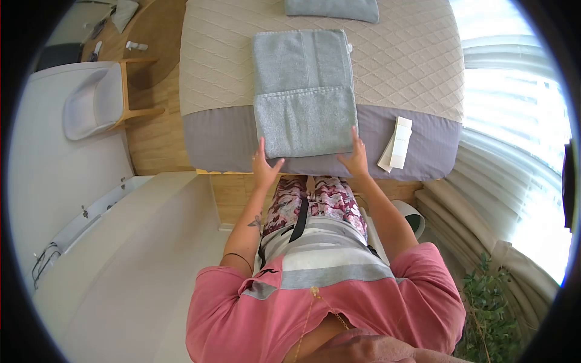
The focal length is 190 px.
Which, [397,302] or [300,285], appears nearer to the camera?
[397,302]

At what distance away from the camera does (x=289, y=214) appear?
59.6 cm

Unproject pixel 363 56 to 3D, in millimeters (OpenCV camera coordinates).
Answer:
(236, -430, 476)

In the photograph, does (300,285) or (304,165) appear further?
(304,165)

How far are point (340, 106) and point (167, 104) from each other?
1.333 meters

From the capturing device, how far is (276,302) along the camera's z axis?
8.17 inches

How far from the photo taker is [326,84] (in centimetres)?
51.5

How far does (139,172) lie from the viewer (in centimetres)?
130.6

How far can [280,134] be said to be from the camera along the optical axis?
1.818ft

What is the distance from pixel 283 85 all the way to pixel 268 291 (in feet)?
1.778

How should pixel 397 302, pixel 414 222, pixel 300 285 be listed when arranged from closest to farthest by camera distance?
pixel 397 302
pixel 300 285
pixel 414 222

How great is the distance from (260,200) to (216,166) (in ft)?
0.915

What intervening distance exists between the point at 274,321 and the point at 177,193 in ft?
3.199

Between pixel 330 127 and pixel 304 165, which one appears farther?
pixel 304 165

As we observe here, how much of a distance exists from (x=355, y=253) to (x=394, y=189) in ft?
4.067

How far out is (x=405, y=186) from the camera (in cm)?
123.3

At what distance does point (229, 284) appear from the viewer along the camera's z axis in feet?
0.793

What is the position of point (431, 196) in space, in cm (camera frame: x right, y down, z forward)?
(107.4, 8.0, 113.9)

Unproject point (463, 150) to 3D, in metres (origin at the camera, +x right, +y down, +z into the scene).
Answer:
(2.053, -0.427, 1.487)

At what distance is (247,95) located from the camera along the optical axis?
55.3 centimetres

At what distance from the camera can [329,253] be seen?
271 millimetres

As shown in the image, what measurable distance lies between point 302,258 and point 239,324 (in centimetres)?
13.7

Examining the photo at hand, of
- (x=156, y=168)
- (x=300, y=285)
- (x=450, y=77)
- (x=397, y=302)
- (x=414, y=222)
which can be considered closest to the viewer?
(x=397, y=302)
